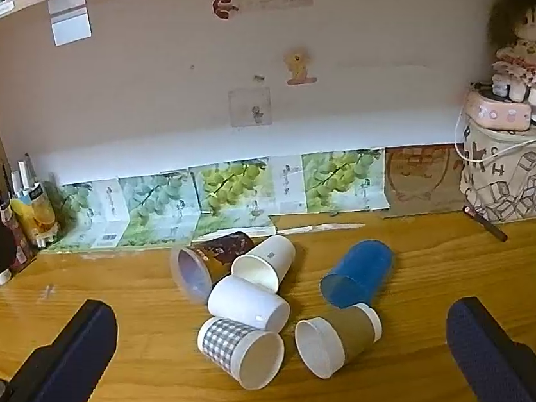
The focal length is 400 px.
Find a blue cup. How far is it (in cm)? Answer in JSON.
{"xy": [358, 273], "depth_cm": 48.8}
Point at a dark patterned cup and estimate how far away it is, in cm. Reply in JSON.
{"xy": [205, 258], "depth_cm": 52.4}
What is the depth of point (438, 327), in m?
0.454
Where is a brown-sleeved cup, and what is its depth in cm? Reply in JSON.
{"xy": [339, 342], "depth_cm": 39.4}
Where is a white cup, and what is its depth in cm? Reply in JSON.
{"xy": [245, 304], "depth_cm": 46.8}
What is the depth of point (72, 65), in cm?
62.9
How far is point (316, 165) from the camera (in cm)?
72.8
